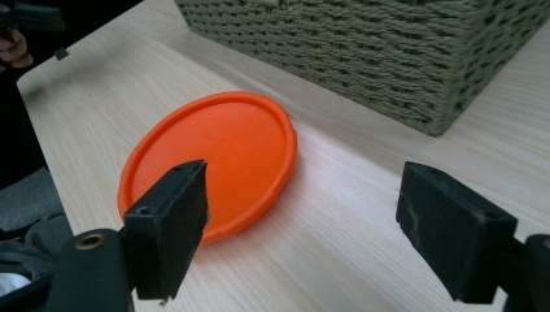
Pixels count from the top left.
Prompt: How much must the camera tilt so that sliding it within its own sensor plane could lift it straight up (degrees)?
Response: 50

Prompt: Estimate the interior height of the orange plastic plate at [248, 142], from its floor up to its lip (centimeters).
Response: 1.5

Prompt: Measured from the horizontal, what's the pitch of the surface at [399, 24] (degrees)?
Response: 87

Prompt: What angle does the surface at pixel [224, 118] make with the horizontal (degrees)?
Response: 10

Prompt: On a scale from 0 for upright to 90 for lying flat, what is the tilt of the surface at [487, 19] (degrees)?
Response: 2

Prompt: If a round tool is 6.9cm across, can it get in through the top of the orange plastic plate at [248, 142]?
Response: yes

